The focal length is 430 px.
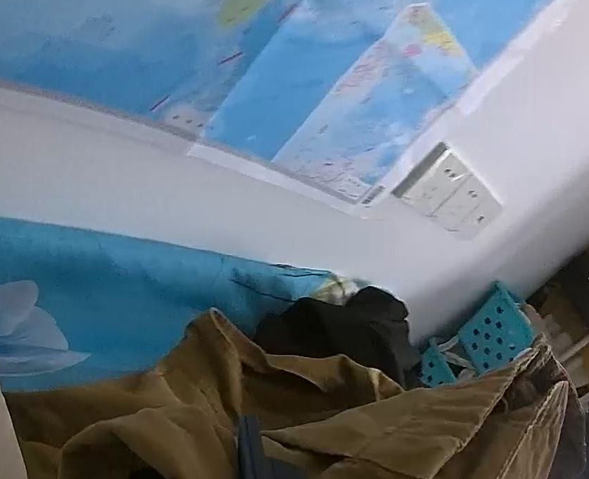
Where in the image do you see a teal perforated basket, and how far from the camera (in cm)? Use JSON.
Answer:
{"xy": [483, 339], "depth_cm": 91.7}

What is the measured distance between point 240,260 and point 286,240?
5.5 centimetres

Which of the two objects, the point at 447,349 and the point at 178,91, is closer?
the point at 178,91

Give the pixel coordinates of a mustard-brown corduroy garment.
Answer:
(350, 424)

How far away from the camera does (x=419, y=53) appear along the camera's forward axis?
1.106ft

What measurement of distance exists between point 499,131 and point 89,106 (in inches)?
17.39

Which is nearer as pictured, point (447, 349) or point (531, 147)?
point (531, 147)

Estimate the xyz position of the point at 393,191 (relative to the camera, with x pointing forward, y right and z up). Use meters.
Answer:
(0.485, 0.113, 0.056)

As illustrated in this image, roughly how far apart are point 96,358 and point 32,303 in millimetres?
71

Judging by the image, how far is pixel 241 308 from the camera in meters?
0.46

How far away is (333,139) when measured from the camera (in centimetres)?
37.9

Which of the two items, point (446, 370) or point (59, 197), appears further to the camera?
point (446, 370)

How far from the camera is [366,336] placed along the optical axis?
491 mm

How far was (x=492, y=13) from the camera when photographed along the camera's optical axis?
1.065 ft

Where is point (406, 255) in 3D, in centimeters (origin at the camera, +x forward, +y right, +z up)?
(61.7, 16.2, -1.9)

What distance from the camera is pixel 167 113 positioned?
28.3 centimetres

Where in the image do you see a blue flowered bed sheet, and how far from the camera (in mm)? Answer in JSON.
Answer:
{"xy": [82, 290], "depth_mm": 319}

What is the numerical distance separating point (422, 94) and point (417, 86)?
0.01 m

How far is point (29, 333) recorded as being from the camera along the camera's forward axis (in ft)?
0.93

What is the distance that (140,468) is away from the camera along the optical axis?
0.278 ft
